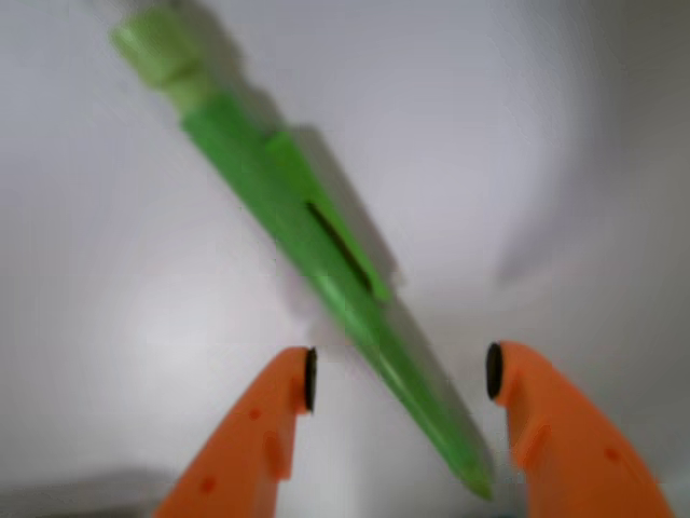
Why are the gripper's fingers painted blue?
The gripper's fingers are not blue; they are orange with black tips.
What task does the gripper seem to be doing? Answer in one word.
Grasping
Need depth of the slim lime-green pen at x=312, y=242 from the camera. [centimetres]
About 5.6 cm.
What's the distance to the spot at pixel x=285, y=269 from the camera position? [centimetres]
About 6.7 cm.
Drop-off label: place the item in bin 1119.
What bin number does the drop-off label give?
The label gives bin 1119.
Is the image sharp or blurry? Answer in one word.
Blurry
